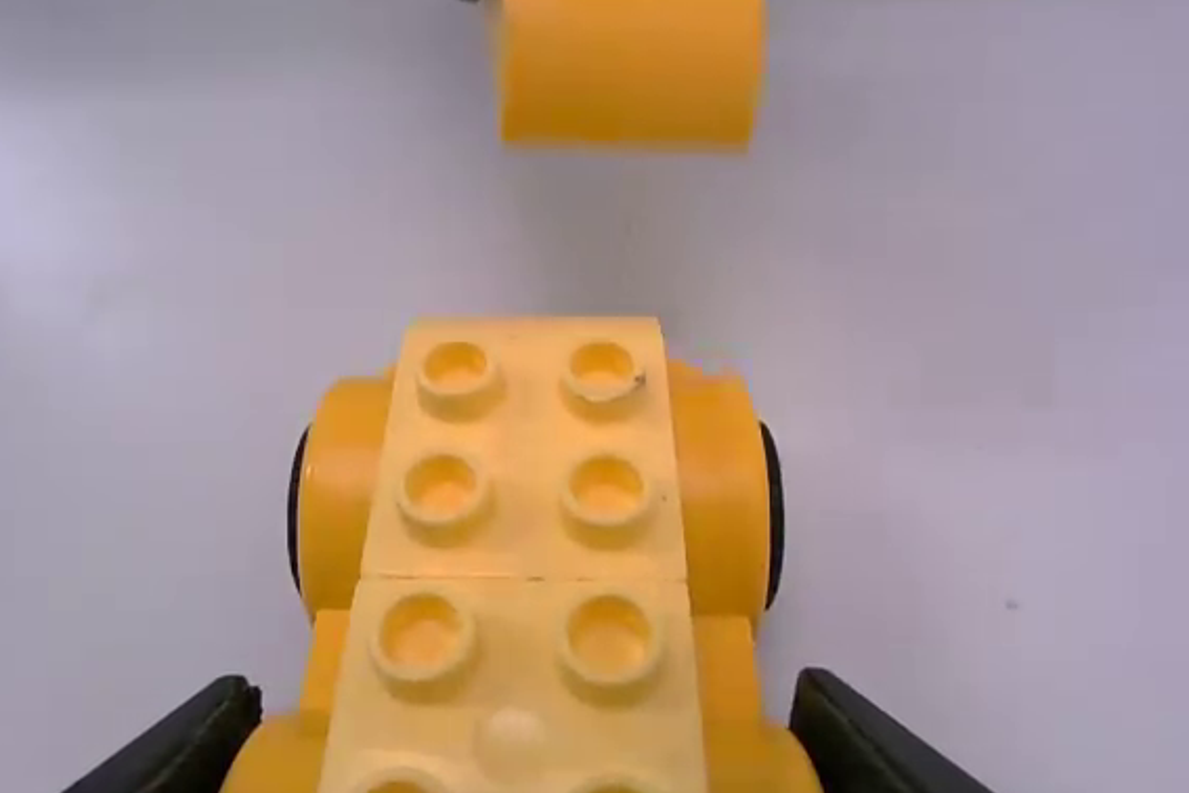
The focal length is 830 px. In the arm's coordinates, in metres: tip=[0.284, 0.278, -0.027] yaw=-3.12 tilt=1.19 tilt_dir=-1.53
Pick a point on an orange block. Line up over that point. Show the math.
Orange block: pixel (628, 36)
Going straight down, the gripper lands at: (526, 720)
Gap right in the image ≈ 0.014 m
Gap up in the image ≈ 0.060 m
Image right, in the arm's axes = (cos(yaw), sin(yaw)) = (cos(-3.12), sin(-3.12)) = (-1.000, -0.022)
Image up, in the arm's axes = (-sin(yaw), cos(yaw)) = (0.022, -1.000)
Move = gap right × image right + gap up × image up = 0.014 × (-1.000, -0.022) + 0.060 × (0.022, -1.000) = (-0.013, -0.060) m
New position = tip + move = (0.284, 0.278) + (-0.013, -0.060) = (0.271, 0.218) m
Length of the move = √((-0.013)² + (-0.060)²) = 0.061 m
Lined up to begin with (within 0.02 m)? 0.061 ≥ 0.02, so no
